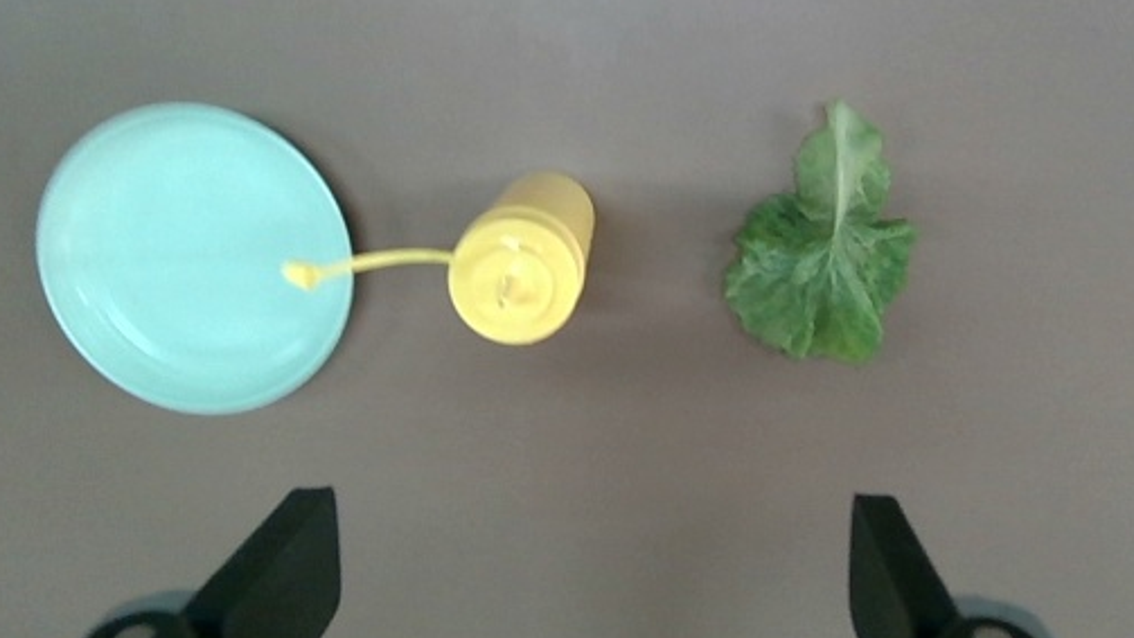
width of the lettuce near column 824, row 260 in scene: 10.7 cm
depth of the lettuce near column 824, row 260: 56.5 cm
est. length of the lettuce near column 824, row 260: 16.1 cm
